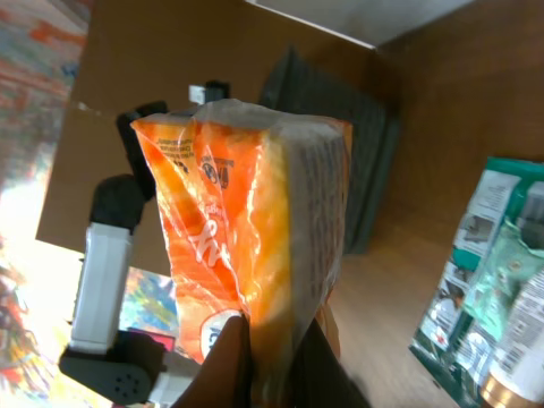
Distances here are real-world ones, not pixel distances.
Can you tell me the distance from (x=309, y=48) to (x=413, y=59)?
1.138 feet

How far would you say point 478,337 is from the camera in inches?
17.64

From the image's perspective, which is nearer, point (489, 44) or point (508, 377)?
point (508, 377)

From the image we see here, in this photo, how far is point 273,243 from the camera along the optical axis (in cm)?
7.6

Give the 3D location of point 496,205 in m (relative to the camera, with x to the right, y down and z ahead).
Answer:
(0.285, 0.002, 0.467)

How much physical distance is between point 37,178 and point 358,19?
7.277ft

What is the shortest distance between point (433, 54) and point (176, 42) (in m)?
0.668

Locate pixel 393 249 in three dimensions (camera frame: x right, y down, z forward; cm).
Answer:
(22.9, 8.6, 69.6)

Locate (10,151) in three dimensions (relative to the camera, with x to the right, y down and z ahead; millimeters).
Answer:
(-1632, -329, 2251)

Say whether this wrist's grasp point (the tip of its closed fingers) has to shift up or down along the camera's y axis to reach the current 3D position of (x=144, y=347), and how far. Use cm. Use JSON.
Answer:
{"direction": "down", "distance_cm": 17.6}

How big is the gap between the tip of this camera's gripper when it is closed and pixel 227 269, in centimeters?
2.2

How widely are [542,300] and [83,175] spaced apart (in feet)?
3.439

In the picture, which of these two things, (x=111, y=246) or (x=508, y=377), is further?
(x=111, y=246)

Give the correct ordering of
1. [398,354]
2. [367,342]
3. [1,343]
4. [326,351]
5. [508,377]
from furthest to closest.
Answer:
[1,343]
[367,342]
[398,354]
[508,377]
[326,351]

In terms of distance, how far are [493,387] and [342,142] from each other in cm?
39.9

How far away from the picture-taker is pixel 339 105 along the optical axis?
77.1 cm

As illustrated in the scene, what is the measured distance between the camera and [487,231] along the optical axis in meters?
0.469

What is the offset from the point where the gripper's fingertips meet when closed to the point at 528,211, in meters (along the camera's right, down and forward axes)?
(0.299, -0.026, 0.332)

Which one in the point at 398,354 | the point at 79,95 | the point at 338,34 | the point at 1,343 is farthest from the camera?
the point at 1,343

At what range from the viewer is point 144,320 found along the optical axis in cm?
245.2

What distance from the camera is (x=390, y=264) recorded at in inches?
27.15

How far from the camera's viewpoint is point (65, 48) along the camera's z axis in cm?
217.9

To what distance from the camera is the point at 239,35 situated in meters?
1.038

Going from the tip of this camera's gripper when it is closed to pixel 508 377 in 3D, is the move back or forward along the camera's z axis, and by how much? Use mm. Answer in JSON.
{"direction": "forward", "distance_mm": 267}

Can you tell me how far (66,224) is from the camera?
1026 millimetres

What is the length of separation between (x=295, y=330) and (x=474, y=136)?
0.598m

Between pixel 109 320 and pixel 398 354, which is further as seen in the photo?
pixel 398 354
